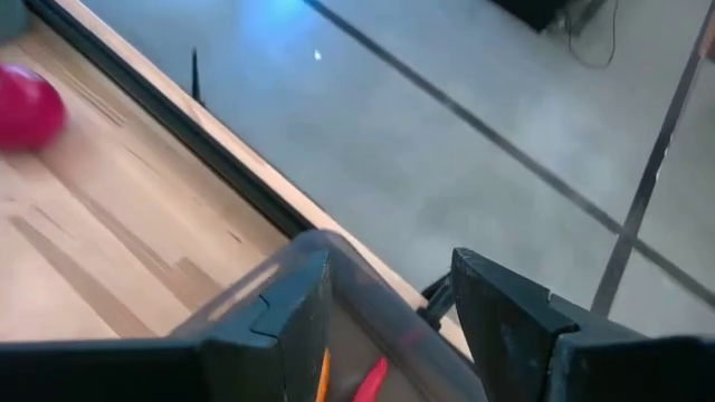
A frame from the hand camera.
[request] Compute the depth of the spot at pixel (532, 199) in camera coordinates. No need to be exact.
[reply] About 162 centimeters
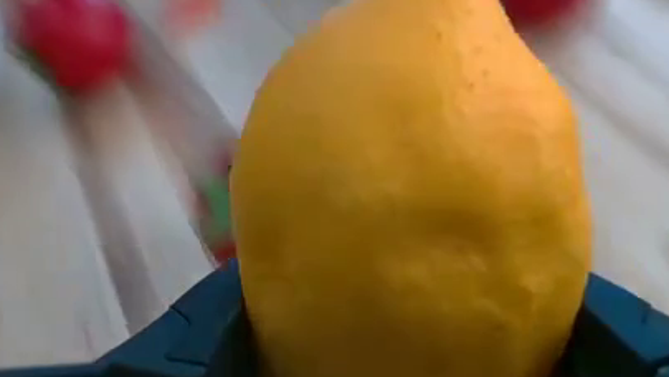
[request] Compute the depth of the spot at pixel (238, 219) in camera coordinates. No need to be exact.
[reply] About 7 centimeters
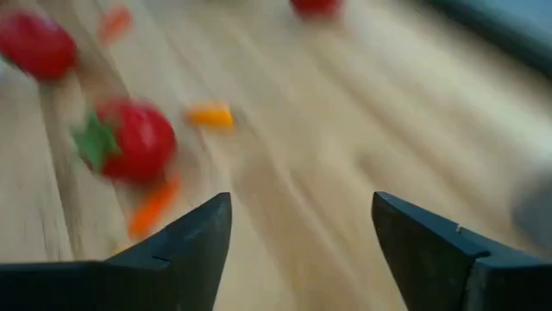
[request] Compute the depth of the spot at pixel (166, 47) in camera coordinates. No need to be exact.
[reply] About 32 centimeters
